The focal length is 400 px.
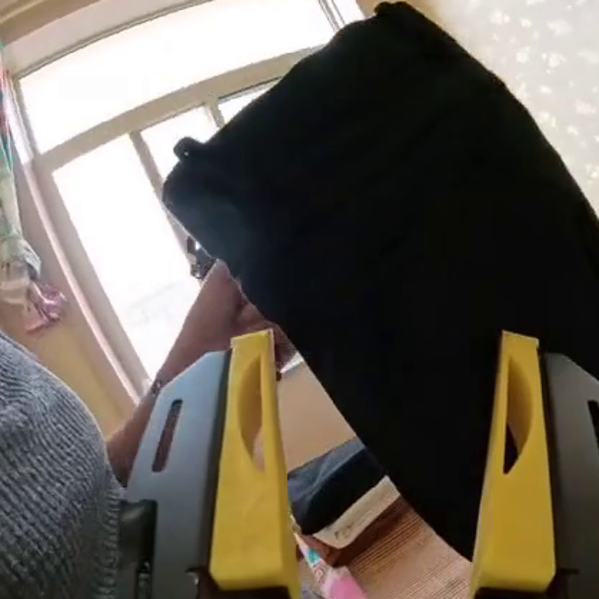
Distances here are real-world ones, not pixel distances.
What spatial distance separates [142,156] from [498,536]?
1.868 m

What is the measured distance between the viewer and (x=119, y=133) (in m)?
1.633

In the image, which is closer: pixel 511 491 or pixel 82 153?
pixel 511 491

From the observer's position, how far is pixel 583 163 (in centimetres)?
123.7

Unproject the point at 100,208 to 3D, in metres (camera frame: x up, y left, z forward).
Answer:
(0.386, 0.837, 1.605)

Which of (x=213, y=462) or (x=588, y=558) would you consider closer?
(x=588, y=558)

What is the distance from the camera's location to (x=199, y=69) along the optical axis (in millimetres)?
1722

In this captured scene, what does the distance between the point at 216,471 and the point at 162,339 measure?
1.691 m

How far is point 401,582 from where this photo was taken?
0.673 m

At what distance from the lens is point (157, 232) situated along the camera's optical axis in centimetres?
166.2

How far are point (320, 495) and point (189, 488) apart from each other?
2.755 ft

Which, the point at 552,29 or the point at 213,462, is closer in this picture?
the point at 213,462

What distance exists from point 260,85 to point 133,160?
2.186ft

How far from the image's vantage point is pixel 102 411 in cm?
148.2

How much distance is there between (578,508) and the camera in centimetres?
5.6

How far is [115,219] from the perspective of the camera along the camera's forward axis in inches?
63.67

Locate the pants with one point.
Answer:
(408, 255)

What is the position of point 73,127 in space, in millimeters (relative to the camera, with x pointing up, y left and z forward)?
(752, 1011, 1592)
